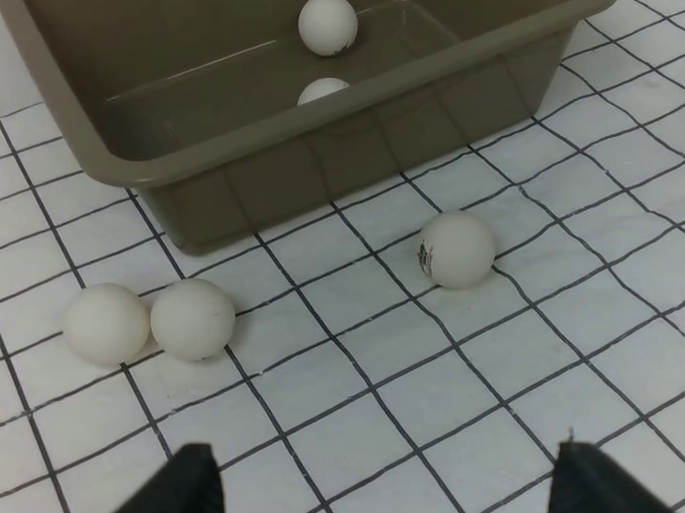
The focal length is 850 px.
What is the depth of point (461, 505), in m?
0.368
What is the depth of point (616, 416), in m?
0.395
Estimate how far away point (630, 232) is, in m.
0.476
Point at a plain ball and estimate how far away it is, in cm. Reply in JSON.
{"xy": [105, 324], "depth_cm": 40.7}
